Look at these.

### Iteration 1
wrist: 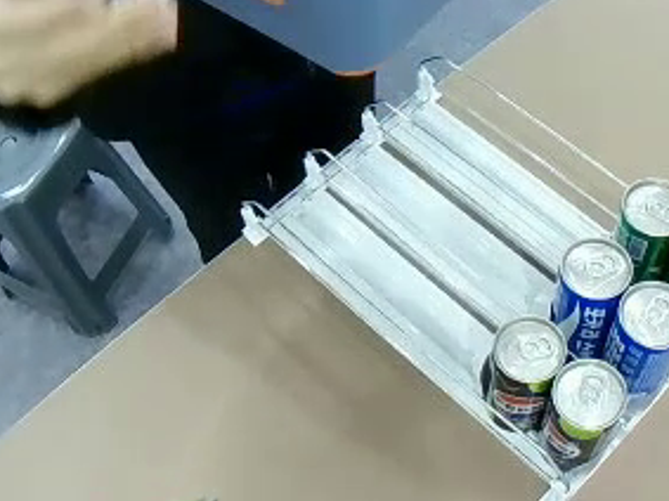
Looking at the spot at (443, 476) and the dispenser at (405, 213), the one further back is the dispenser at (405, 213).
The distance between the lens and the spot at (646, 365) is 56.3 cm.
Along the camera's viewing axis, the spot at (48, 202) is 152.0 cm out.

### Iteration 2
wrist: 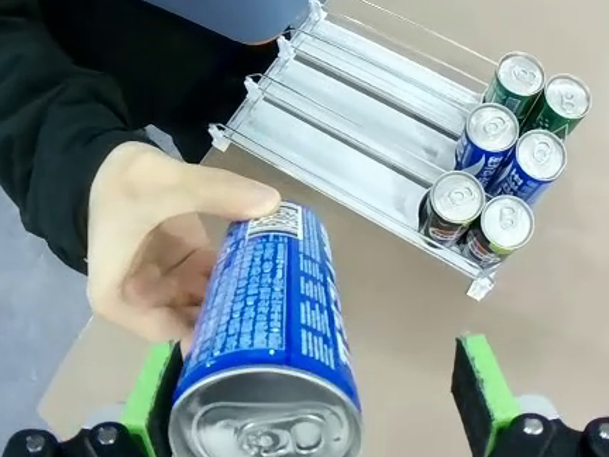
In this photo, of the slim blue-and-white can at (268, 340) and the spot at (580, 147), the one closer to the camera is the slim blue-and-white can at (268, 340).
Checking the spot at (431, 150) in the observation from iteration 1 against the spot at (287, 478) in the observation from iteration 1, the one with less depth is the spot at (287, 478) in the observation from iteration 1.
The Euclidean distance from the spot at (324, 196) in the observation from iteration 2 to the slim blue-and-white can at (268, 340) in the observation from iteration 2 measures 49.1 cm.
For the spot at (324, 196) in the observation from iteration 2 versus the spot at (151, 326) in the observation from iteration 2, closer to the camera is the spot at (151, 326) in the observation from iteration 2.
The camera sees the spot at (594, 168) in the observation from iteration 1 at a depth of 78.1 cm.
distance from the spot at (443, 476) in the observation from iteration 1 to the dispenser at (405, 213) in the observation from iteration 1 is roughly 24.8 cm
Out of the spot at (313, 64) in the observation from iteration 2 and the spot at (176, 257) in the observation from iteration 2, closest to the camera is the spot at (176, 257) in the observation from iteration 2.
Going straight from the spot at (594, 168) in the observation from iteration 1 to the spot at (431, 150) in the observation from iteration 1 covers 15.8 cm.
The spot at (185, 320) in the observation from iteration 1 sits 76.2 cm from the camera.
